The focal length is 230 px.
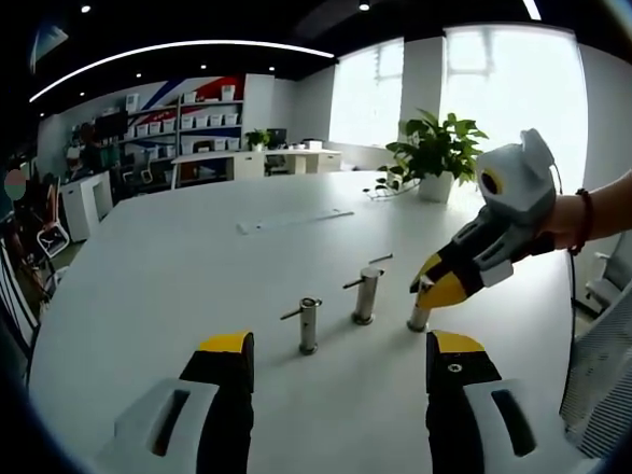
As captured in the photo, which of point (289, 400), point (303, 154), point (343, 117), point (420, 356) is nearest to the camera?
point (289, 400)

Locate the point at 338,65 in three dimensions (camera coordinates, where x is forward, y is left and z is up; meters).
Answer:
(3.817, -0.400, 3.636)

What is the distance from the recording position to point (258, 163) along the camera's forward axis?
2864mm

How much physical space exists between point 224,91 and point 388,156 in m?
4.027

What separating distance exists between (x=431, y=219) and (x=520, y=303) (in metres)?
0.387

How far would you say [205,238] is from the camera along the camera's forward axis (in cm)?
42.5

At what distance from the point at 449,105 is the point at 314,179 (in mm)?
2338

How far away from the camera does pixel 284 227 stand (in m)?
0.491

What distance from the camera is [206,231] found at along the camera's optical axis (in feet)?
1.509

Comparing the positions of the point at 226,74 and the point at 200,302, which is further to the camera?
the point at 226,74

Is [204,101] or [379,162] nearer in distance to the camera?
[379,162]

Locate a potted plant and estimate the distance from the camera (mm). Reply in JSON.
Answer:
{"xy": [436, 155], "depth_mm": 691}

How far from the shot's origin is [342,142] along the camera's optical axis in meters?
4.123

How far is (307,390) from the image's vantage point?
0.164m

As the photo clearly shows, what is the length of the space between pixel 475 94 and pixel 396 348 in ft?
9.403

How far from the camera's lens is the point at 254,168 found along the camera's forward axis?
2851 mm

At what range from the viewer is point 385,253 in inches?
15.67

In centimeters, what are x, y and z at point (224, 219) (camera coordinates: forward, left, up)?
(52.7, 22.5, 4.3)
